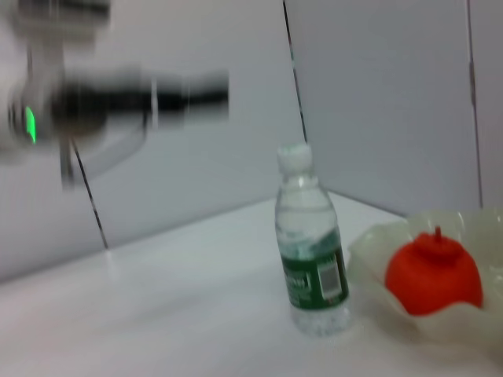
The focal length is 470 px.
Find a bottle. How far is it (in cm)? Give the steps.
Location: (308, 237)
Opposite edges: (293, 145), (324, 335)
Apparent size = √((324 − 293)² + (335 − 145)²) = 193 px
True size ≈ 18.1 cm
Distance = focal length × true size / apparent size = 470 × 18.1 / 193 = 44.1 cm
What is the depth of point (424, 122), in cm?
59.2
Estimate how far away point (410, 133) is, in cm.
62.3
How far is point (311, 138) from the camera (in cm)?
87.0
